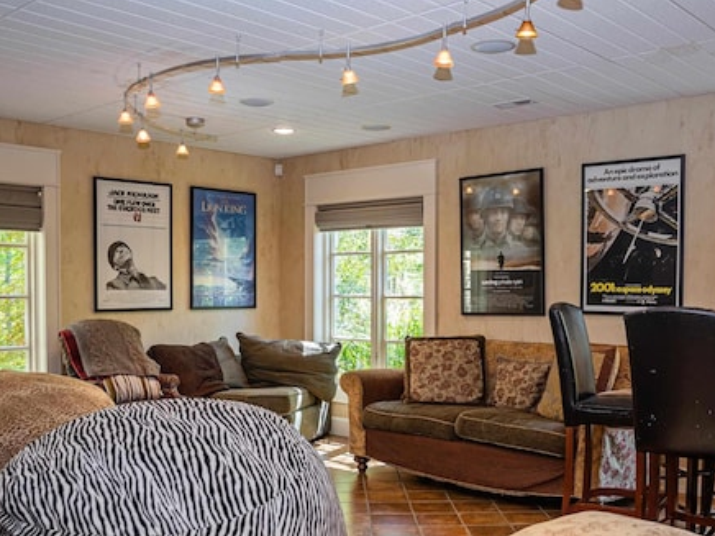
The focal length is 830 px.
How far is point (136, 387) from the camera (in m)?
5.363
